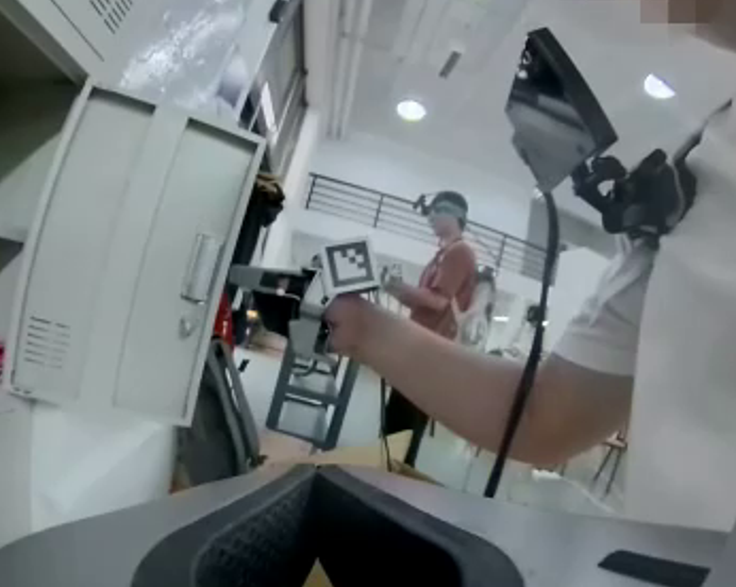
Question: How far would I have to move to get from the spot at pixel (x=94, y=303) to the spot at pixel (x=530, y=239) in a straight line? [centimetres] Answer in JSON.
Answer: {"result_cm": 709}

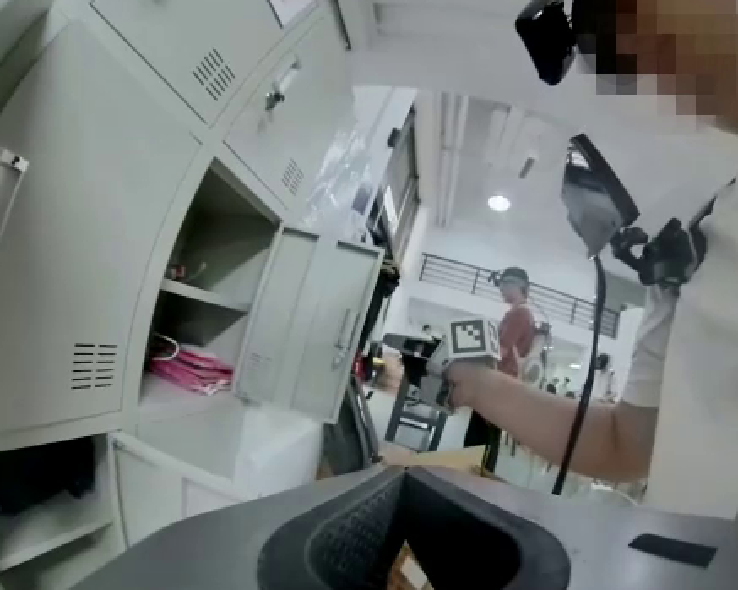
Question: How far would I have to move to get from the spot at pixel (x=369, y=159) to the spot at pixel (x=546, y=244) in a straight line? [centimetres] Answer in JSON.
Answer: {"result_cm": 644}

